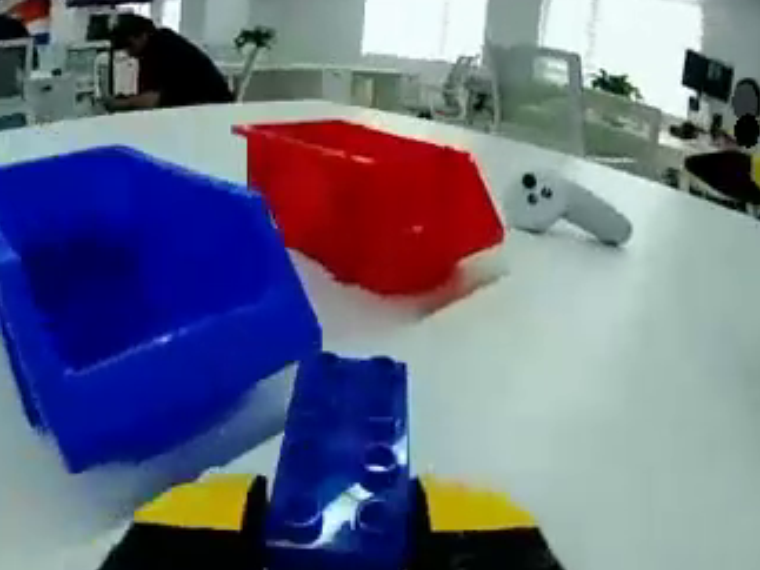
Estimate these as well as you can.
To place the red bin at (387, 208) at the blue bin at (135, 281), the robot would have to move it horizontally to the left in the image.
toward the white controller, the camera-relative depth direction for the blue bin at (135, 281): farther
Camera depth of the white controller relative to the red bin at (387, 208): farther.
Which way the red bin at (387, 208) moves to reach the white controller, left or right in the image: right.
